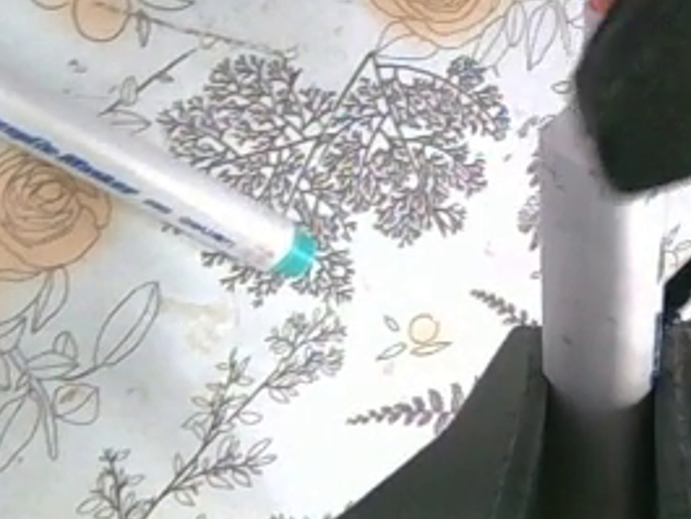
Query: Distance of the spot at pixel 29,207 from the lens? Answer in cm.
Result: 25.0
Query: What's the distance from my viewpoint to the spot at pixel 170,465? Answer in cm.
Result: 26.3
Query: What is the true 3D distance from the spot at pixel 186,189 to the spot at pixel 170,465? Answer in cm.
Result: 6.2
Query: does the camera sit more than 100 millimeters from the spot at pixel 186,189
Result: yes
